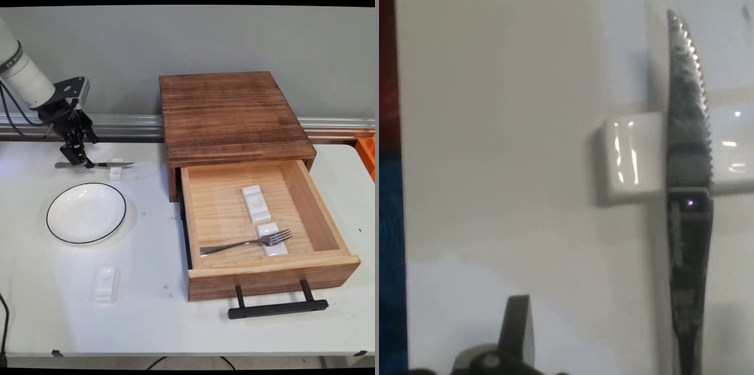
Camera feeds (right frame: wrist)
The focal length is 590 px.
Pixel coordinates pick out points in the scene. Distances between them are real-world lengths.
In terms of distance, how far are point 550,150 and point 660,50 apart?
0.060m

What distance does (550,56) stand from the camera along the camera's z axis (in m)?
0.249

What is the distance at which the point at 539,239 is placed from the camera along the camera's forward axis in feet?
0.786

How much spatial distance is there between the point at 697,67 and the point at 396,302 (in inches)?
12.23

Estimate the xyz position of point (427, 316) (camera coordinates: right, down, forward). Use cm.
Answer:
(-5.7, 5.3, 24.0)

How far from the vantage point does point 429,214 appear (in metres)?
0.245

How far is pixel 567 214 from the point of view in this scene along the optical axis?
0.240 metres

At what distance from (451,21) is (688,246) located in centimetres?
13.6

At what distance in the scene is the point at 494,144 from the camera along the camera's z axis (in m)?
0.246

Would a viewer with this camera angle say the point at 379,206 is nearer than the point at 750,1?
No

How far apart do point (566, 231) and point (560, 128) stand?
43 mm

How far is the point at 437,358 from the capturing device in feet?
0.778

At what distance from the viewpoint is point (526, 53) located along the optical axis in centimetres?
25.0

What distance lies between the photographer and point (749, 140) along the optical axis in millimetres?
222

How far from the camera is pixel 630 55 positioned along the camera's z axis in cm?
24.5

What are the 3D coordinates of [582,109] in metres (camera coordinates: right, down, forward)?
(0.007, -0.032, 0.245)

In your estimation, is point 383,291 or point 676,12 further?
point 383,291

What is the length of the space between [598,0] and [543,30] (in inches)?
1.01

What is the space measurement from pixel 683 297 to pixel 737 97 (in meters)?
0.082

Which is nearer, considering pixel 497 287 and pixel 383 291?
pixel 497 287

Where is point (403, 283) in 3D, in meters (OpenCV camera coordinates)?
(-0.122, 0.072, 0.441)
